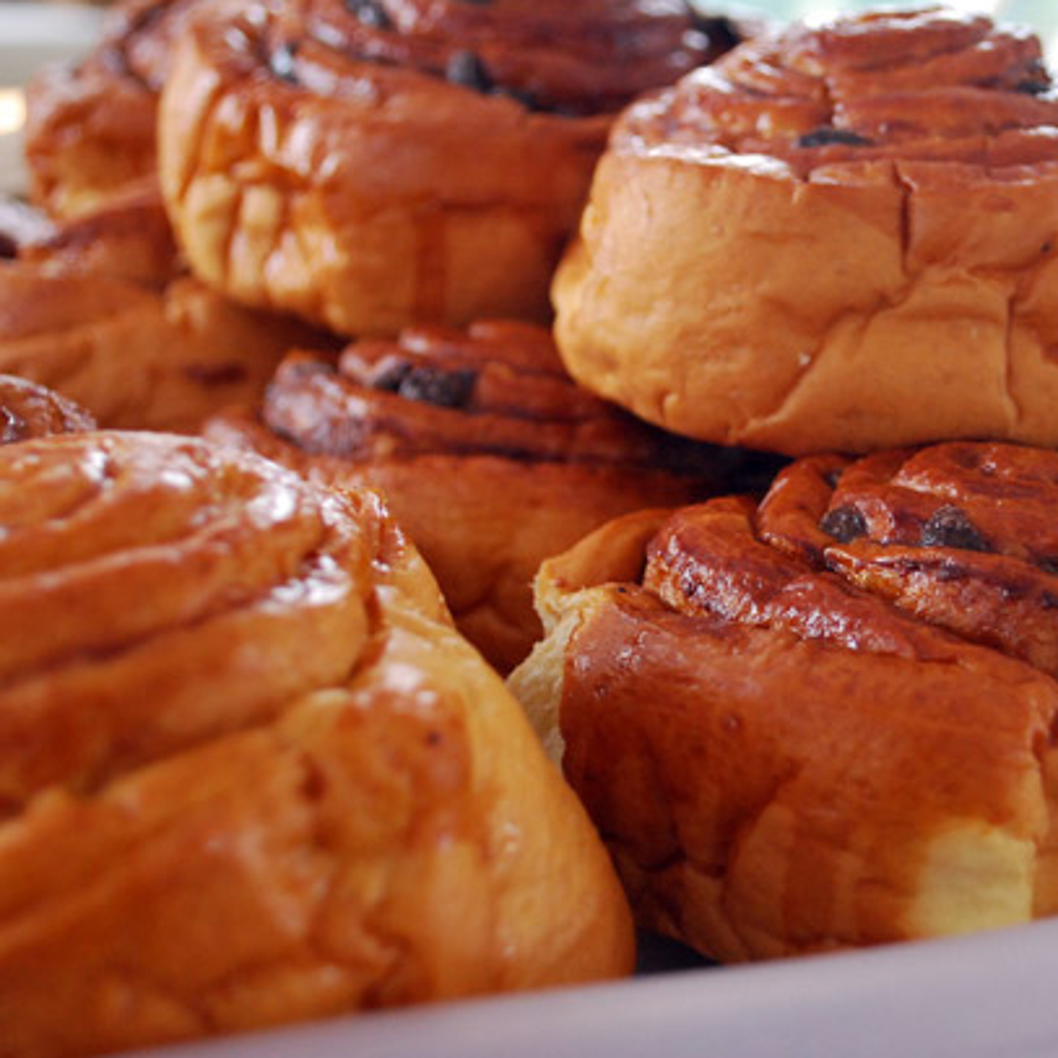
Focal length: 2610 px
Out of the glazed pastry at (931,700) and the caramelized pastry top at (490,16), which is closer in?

the glazed pastry

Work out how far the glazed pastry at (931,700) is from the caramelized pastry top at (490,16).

I'd say 16.2 cm.

